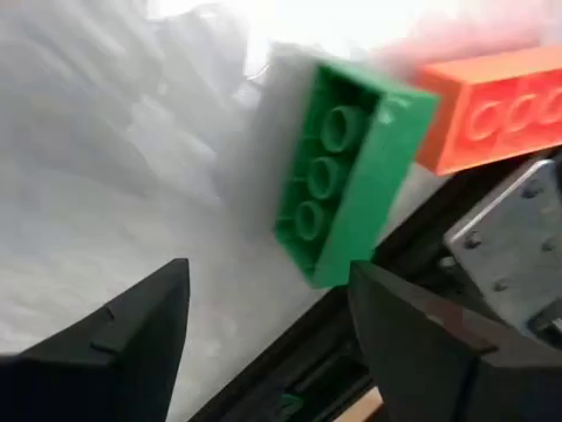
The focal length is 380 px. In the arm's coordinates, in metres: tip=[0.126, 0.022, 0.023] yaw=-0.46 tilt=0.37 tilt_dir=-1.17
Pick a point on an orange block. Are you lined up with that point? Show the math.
Orange block: at (513, 100)
Going straight down, the gripper lands at: (238, 209)
Gap right in the picture ≈ 0.092 m
Gap up in the picture ≈ 0.038 m
Picture right, in the arm's axes = (cos(yaw), sin(yaw)) = (cos(-0.46), sin(-0.46)) = (0.896, -0.444)
Picture up, in the arm's axes = (-sin(yaw), cos(yaw)) = (0.444, 0.896)
Move = gap right × picture right + gap up × picture up = 0.092 × (0.896, -0.444) + 0.038 × (0.444, 0.896) = (0.099, -0.007) m
Target = tip + move = (0.126, 0.022) + (0.099, -0.007) = (0.225, 0.015) m
Distance to move = √(0.099² + (-0.007)²) = 0.099 m
Lined up (within 0.02 m)? 0.099 ≥ 0.02, so no
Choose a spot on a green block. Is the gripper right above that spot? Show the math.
Green block: at (349, 164)
Going straight down, the gripper lands at: (238, 209)
Gap right in the picture ≈ 0.027 m
Gap up in the picture ≈ 0.026 m
Picture right, in the arm's axes = (cos(yaw), sin(yaw)) = (cos(-0.46), sin(-0.46)) = (0.896, -0.444)
Picture up, in the arm's axes = (-sin(yaw), cos(yaw)) = (0.444, 0.896)
Move = gap right × picture right + gap up × picture up = 0.027 × (0.896, -0.444) + 0.026 × (0.444, 0.896) = (0.036, 0.011) m
Target = tip + move = (0.126, 0.022) + (0.036, 0.011) = (0.162, 0.033) m
Distance to move = √(0.036² + 0.011²) = 0.038 m
Lined up (within 0.02 m)? 0.038 ≥ 0.02, so no
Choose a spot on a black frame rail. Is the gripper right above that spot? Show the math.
Black frame rail: at (333, 363)
Going straight down, the gripper lands at: (238, 209)
Gap right in the picture ≈ 0.046 m
Gap up in the picture ≈ -0.092 m
Picture right, in the arm's axes = (cos(yaw), sin(yaw)) = (cos(-0.46), sin(-0.46)) = (0.896, -0.444)
Picture up, in the arm's axes = (-sin(yaw), cos(yaw)) = (0.444, 0.896)
Move = gap right × picture right + gap up × picture up = 0.046 × (0.896, -0.444) + (-0.092) × (0.444, 0.896) = (0.000, -0.103) m
Target = tip + move = (0.126, 0.022) + (0.000, -0.103) = (0.126, -0.081) m
Distance to move = √(0.000² + (-0.103)²) = 0.103 m
Lined up (within 0.02 m)? 0.103 ≥ 0.02, so no
